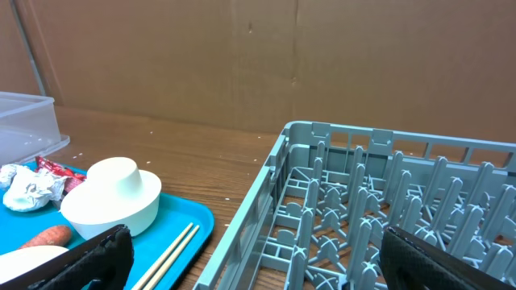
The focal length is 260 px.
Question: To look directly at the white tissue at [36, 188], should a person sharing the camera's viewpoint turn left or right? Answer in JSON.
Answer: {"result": "left"}

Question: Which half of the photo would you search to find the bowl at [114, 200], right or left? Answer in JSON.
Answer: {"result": "left"}

